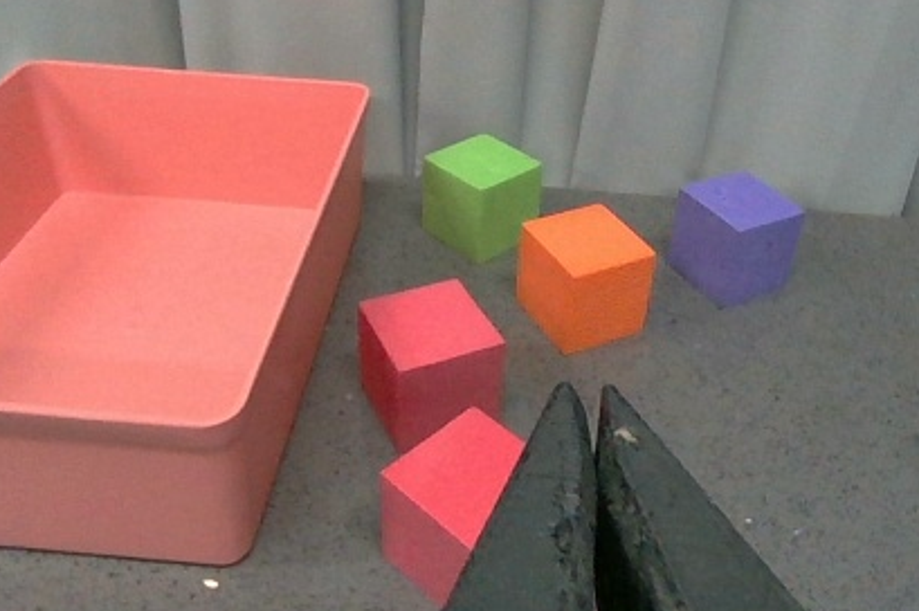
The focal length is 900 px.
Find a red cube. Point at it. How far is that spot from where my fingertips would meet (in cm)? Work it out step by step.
Where the fingertips would meet: at (581, 416), depth ≈ 10.2 cm
Red cube: at (446, 493), depth ≈ 37.7 cm
Ahead = object depth − fingertip depth = 37.7 − 10.2 = 27.5 cm
Right of the fingertips ≈ -2.9 cm
Down from the fingertips ≈ 8.2 cm
Straight-line distance = √(ahead² + right² + down²) = √(27.5² + (-2.9)² + 8.2²) = 28.8 cm
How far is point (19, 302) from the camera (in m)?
0.56
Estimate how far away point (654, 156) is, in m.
0.70
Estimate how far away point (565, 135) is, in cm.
71.4
